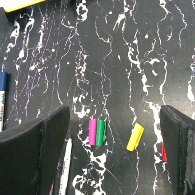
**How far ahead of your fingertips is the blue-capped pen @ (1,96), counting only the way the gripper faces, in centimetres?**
approx. 13.6 centimetres

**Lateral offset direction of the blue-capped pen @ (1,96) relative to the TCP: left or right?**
left

